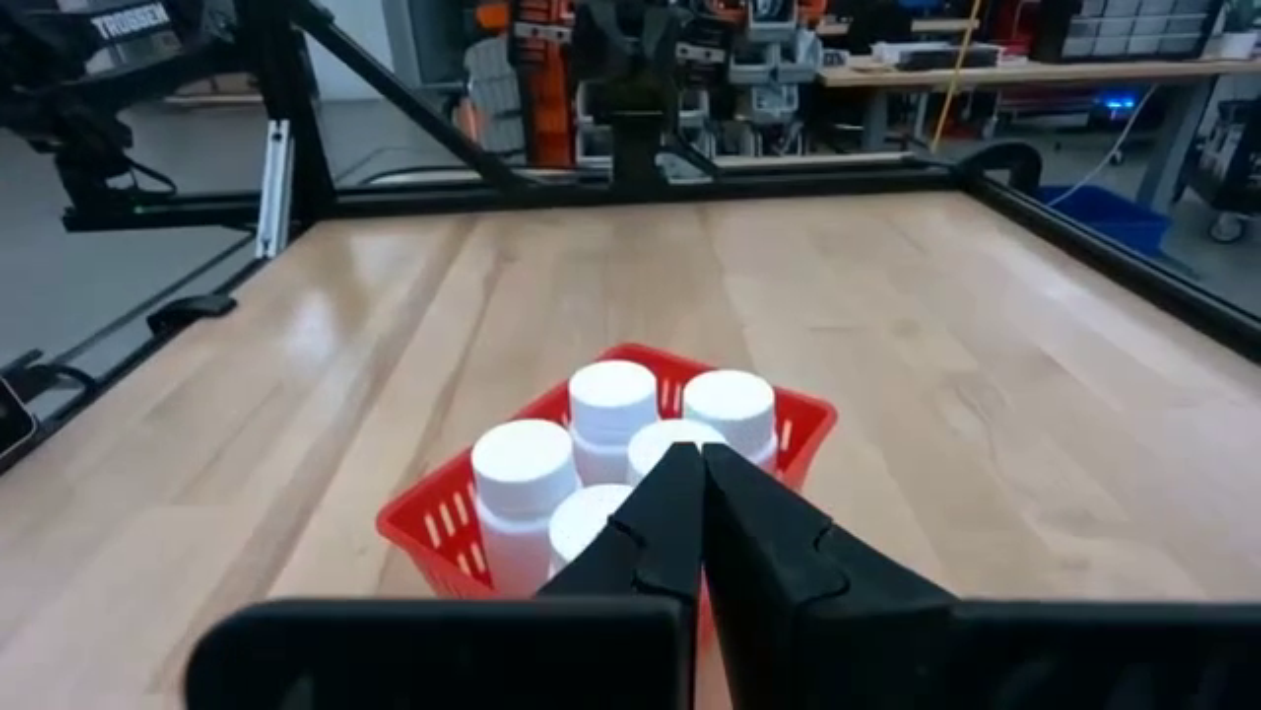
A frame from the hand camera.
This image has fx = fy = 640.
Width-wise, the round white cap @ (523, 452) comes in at 3.4 cm.
